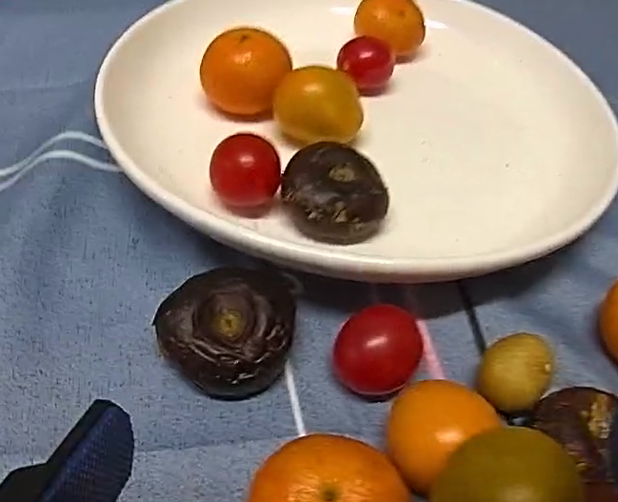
Operator: The surface at 393,498 vs the surface at 461,107: is the first one nearer the camera? Return a boolean.
Robot: true
Operator: Is it the surface at 321,227 or the surface at 229,361 that's farther from the camera?
Robot: the surface at 321,227
Operator: Depth to the surface at 29,27, please.
Robot: around 14.0 inches
Operator: What's the length of the vector from the surface at 229,361 to the surface at 461,107?
Robot: around 8.0 inches
Operator: Is the surface at 245,477 in front of the surface at 305,331, as seen from the camera? Return a boolean.
Robot: true
Operator: Next, the distance between the surface at 245,477 and the surface at 393,498.
Robot: around 2.0 inches
